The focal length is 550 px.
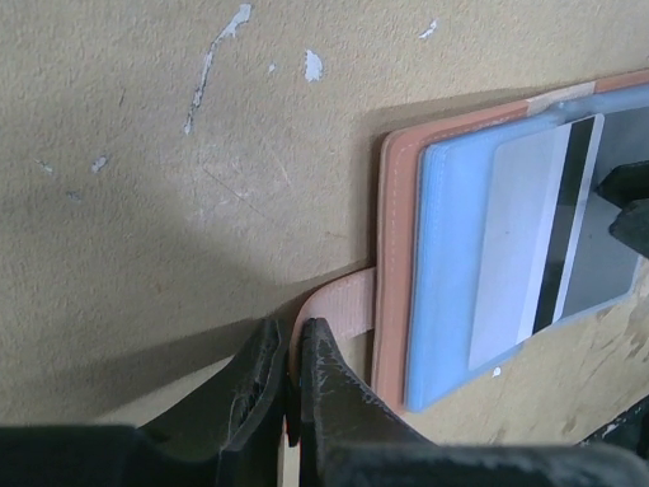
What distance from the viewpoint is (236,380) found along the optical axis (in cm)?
9.6

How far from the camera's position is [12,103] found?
98 mm

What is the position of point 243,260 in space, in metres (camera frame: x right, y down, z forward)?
(-0.021, 0.004, 0.139)

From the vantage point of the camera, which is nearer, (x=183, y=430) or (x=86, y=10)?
(x=183, y=430)

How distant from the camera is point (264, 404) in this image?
8.7 cm

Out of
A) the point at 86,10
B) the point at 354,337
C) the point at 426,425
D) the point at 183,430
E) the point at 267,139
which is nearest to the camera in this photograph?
the point at 183,430

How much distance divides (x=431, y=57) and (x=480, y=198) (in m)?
0.044

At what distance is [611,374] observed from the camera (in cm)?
31.4

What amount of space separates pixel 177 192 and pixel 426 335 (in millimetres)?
92

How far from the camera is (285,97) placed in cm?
12.8

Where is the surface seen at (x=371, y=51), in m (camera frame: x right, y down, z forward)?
(0.012, -0.048, 0.136)

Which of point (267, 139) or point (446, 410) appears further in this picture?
point (446, 410)

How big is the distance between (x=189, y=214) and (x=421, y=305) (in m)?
0.078

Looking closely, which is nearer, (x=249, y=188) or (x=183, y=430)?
(x=183, y=430)

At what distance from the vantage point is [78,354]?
124 millimetres

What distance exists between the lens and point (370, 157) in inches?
5.87

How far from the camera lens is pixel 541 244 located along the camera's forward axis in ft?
0.631

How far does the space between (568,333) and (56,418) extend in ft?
0.736

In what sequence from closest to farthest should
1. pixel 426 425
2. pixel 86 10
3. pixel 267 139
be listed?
pixel 86 10 < pixel 267 139 < pixel 426 425

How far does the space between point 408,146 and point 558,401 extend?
7.97 inches

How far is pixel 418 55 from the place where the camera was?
14.5 centimetres

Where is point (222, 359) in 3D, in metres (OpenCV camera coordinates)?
(-0.028, 0.031, 0.148)

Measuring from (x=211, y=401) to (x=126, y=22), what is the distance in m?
0.072
